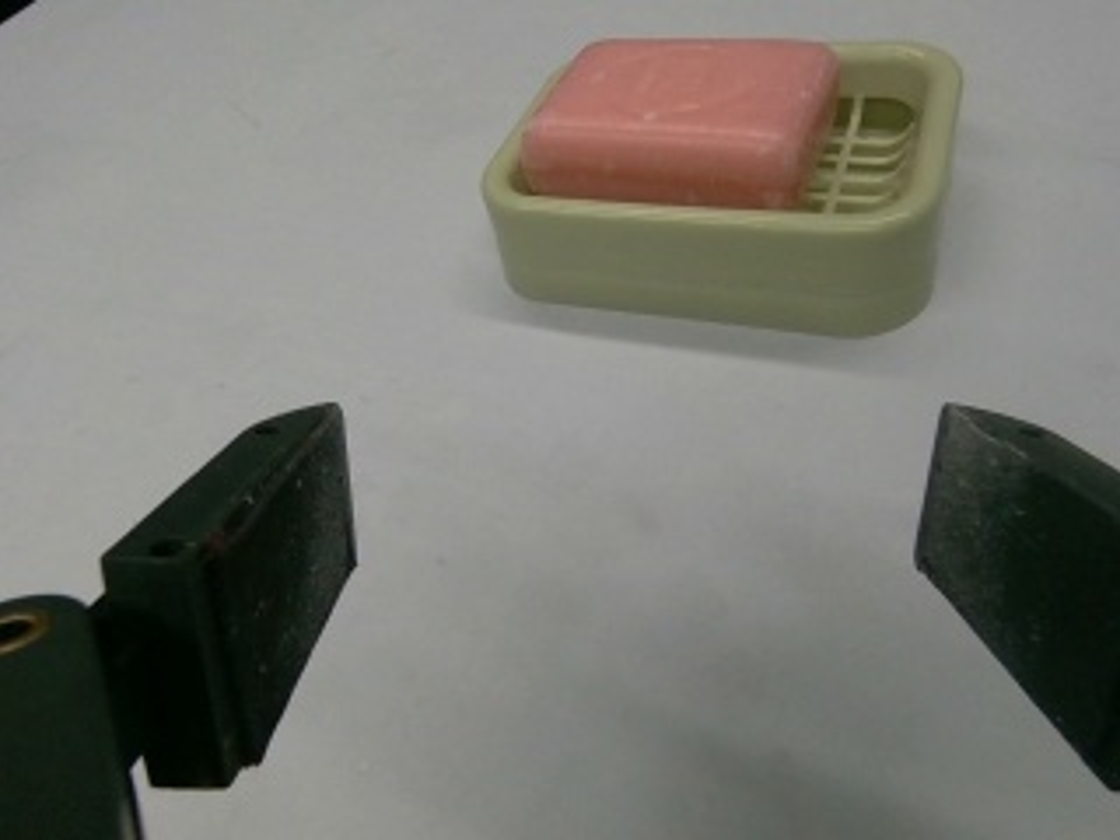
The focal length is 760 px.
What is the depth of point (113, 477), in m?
0.222
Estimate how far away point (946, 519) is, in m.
0.094
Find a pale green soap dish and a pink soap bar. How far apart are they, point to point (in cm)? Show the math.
Pale green soap dish: at (824, 267), depth ≈ 18.0 cm
Pink soap bar: at (673, 120), depth ≈ 19.2 cm
Difference in the image plane ≈ 5.2 cm
Depth difference = 19.2 - 18.0 = 1.2 cm
Distance = √(difference in the image plane² + depth difference²) = √(5.2² + 1.2²) = 5.3 cm
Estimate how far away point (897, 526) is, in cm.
16.0
